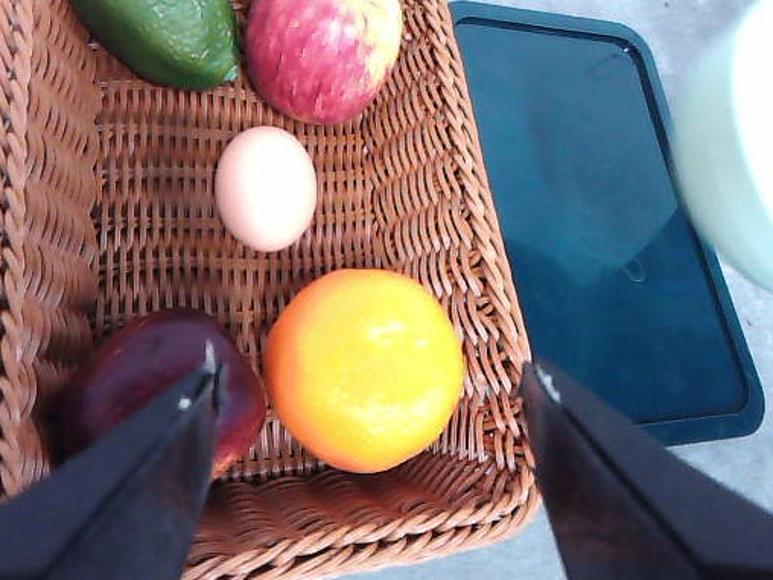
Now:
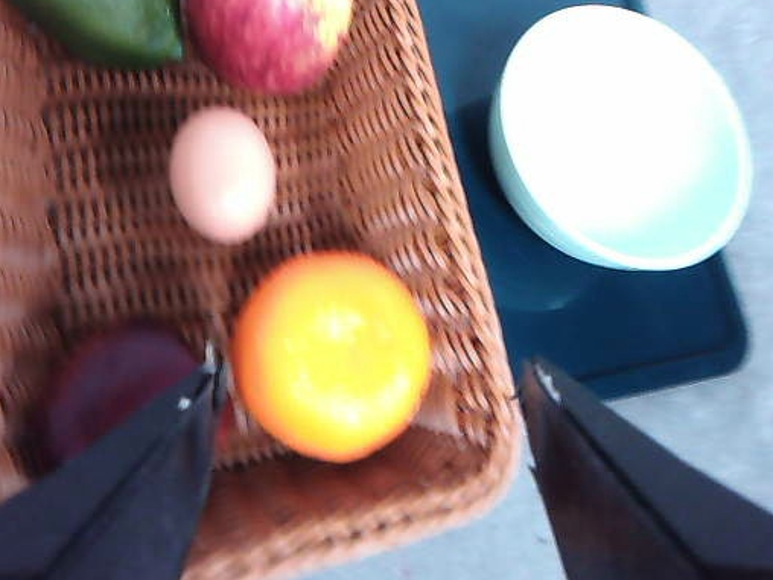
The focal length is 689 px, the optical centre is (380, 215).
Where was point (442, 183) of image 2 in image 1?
[478, 209]
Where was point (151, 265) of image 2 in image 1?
[186, 272]
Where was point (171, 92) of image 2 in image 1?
[218, 114]
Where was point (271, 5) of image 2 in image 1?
[330, 32]
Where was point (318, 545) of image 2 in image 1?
[343, 549]
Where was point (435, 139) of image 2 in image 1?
[473, 169]
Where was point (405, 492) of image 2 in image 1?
[430, 508]
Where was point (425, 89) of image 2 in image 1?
[464, 123]
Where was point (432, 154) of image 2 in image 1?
[470, 182]
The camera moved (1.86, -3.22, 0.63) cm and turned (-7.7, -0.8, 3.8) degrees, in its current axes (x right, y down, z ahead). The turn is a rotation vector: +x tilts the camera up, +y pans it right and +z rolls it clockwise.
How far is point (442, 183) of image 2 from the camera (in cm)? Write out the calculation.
In image 1: (478, 209)
Lens distortion: small
Without the rotation = (478, 209) rotated by (7.7, 0.8, -3.8) degrees = (485, 109)
Shift in y = 109 - 183 = -74 px
Pixels from centre = 109 - 215 = -106 px
Depth = (focal length × move down - pixels from centre × move ahead) / shift = (689 × (-3.22) - (-106) × 0.63) / (-74) = (-2218.58 - (-66.78)) / (-74) = -2151.8 / (-74) = 29.1 cm
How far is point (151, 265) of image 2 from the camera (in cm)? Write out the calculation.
In image 1: (186, 272)
Lens distortion: small
Without the rotation = (186, 272) rotated by (7.7, 0.8, -3.8) degrees = (198, 192)
Shift in y = 192 - 265 = -73 px
Pixels from centre = 192 - 215 = -23 px
Depth = (focal length × move down - pixels from centre × move ahead) / shift = (689 × (-3.22) - (-23) × 0.63) / (-73) = (-2218.58 - (-14.49)) / (-73) = -2204.09 / (-73) = 30.2 cm
